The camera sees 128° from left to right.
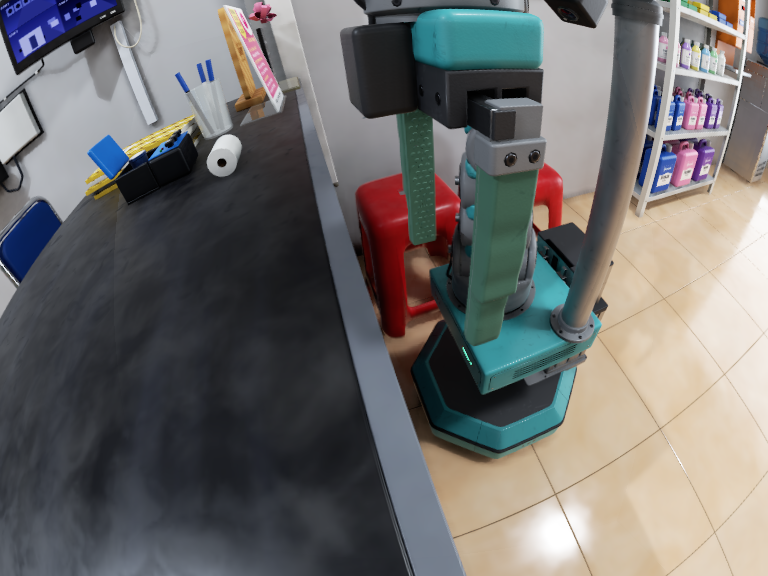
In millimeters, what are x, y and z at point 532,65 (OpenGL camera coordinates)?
(50, 74, -91)

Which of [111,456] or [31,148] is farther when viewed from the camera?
[31,148]

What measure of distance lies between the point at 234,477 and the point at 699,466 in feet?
4.115

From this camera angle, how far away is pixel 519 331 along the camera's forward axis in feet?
1.920

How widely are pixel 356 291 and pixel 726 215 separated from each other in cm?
249.9

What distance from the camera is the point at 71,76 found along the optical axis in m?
0.671

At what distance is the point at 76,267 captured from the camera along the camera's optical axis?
0.310m

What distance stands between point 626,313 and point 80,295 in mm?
1506

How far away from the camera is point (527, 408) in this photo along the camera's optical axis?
792 mm

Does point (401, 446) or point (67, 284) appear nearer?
point (401, 446)

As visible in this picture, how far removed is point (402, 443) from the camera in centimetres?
13.4

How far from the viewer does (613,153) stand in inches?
12.76

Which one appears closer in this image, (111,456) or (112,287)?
(111,456)

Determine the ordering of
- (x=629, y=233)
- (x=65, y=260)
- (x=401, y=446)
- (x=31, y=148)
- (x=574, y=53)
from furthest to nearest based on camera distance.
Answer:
(x=629, y=233) → (x=574, y=53) → (x=31, y=148) → (x=65, y=260) → (x=401, y=446)

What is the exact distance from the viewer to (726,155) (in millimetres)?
1682

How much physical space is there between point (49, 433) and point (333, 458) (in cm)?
22.6

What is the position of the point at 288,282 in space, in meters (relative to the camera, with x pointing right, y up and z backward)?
(-0.061, 0.004, -0.215)

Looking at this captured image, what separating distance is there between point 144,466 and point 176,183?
15.67 inches

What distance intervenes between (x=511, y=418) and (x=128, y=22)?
165.0 cm

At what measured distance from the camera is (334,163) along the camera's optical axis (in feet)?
4.062

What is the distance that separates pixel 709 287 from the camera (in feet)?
3.508

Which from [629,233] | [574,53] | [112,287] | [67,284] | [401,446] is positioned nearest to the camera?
[401,446]

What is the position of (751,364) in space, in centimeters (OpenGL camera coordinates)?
(145.7, -30.3, -77.6)
